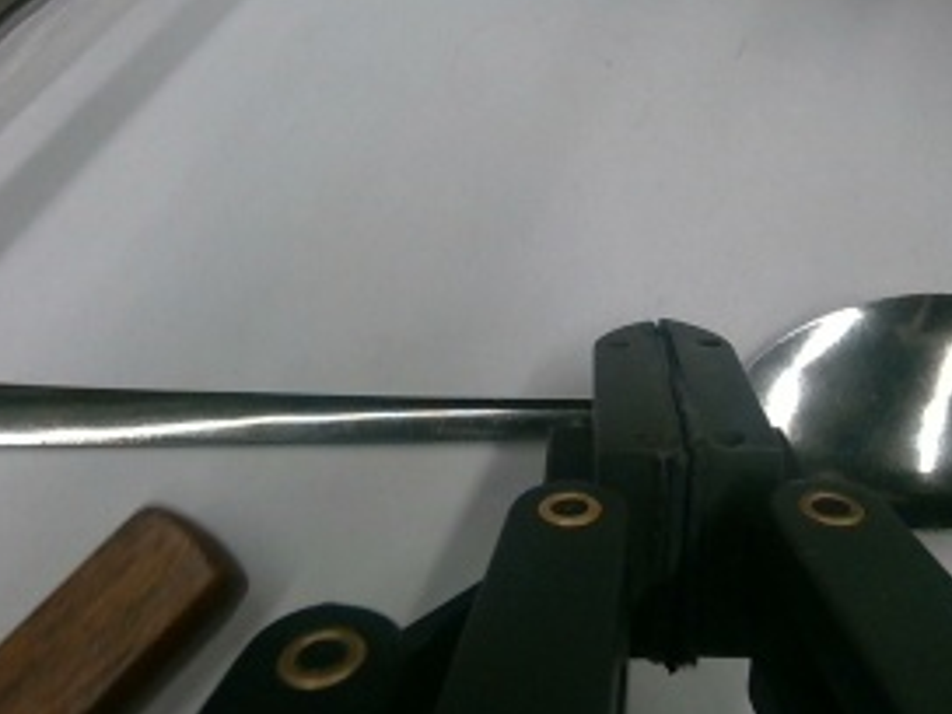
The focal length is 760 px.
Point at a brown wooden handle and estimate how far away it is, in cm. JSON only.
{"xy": [71, 635], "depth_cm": 8.3}
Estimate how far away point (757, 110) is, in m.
0.149
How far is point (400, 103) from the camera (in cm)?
14.0
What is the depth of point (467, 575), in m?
0.101
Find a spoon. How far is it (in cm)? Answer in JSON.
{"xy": [943, 397], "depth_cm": 10.0}
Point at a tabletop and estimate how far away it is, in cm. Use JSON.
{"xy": [547, 127], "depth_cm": 14.1}
